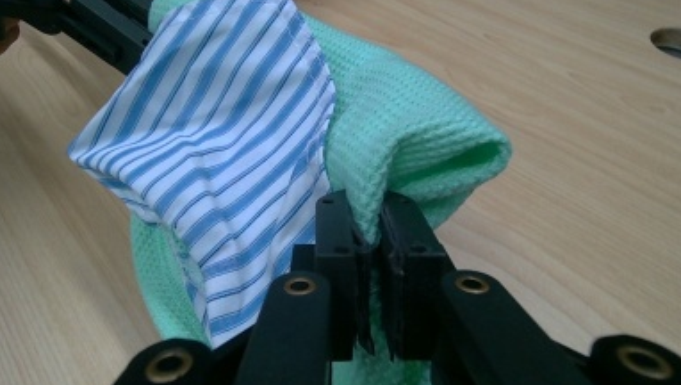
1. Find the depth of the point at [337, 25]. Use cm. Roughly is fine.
Measured from the camera, the point at [337, 25] is 35 cm away.
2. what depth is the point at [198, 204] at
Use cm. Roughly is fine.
Looking through the camera, the point at [198, 204] is about 10 cm away.
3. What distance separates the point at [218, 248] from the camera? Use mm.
The range from the camera to the point at [218, 248] is 101 mm.
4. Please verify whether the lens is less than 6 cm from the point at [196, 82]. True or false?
false
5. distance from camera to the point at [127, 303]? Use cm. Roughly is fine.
From the lens, the point at [127, 303] is about 19 cm away.
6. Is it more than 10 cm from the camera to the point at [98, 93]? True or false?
true
